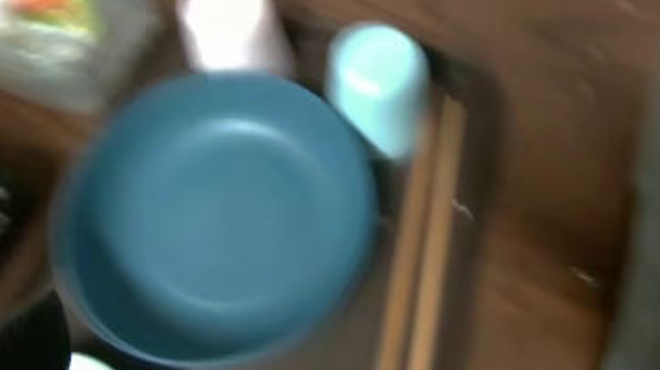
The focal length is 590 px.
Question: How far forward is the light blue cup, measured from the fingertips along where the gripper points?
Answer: 297mm

